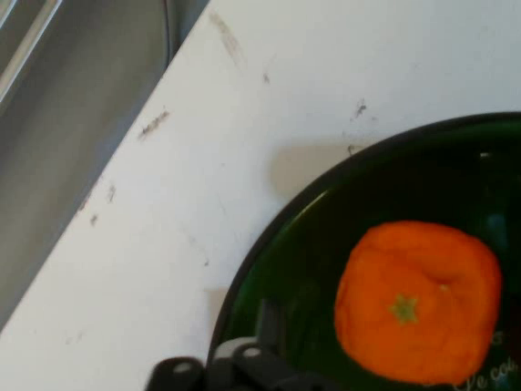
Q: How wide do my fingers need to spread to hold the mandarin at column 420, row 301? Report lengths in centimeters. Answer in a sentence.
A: The mandarin at column 420, row 301 is roughly 5.3 cm across.
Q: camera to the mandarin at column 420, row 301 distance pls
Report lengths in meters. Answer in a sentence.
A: Looking through the camera, the mandarin at column 420, row 301 is about 0.185 m away.
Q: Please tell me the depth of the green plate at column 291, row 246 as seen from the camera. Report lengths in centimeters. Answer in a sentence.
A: The estimated depth of the green plate at column 291, row 246 from the camera is 20.2 cm.
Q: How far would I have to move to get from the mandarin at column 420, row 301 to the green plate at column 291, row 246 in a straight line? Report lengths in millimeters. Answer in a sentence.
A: The green plate at column 291, row 246 lies at a distance from the mandarin at column 420, row 301 of about 49 mm.
